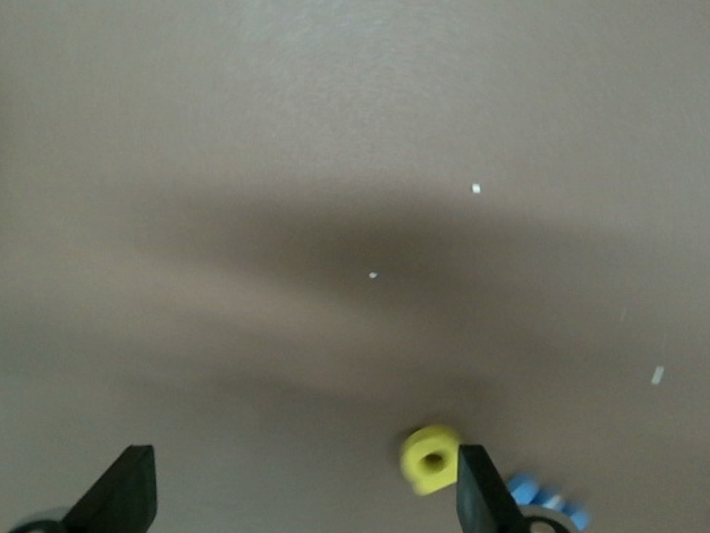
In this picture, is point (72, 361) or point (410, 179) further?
point (72, 361)

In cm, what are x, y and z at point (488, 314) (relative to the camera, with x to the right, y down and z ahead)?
(5.2, 1.9, 20.3)

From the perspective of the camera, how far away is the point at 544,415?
0.21 metres

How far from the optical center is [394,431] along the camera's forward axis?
0.22 meters

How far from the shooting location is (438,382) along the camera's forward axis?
21.2 centimetres

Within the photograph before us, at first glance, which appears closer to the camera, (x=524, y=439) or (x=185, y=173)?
(x=185, y=173)

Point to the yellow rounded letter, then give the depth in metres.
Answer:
(430, 458), 0.220 metres

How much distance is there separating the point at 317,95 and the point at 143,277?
99 mm

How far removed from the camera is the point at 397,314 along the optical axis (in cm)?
20.4

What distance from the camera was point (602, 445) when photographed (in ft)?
0.71

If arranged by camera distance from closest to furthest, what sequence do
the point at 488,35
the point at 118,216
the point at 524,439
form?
the point at 488,35 → the point at 118,216 → the point at 524,439

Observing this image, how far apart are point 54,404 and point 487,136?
0.21 m

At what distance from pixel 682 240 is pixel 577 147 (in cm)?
5.4

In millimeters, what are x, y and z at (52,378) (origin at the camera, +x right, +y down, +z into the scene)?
(-131, 49, 216)

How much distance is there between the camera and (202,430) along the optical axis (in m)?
0.22

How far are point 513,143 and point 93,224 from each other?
163 mm

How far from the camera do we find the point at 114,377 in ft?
0.71

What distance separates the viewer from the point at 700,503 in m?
0.22
